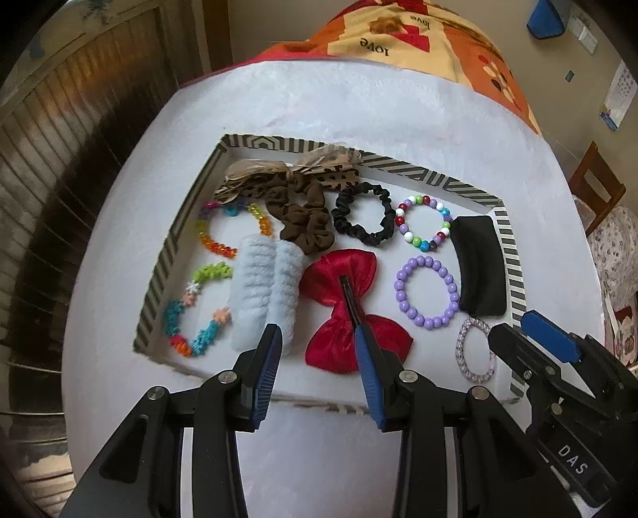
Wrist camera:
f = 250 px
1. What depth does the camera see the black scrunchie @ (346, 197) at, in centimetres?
22.4 cm
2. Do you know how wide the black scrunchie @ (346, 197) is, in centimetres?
5.9 cm
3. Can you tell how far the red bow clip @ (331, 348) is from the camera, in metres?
0.171 m
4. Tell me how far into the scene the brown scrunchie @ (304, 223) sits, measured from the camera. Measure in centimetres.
20.2 cm
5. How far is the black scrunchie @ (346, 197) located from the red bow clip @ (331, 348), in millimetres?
137 mm
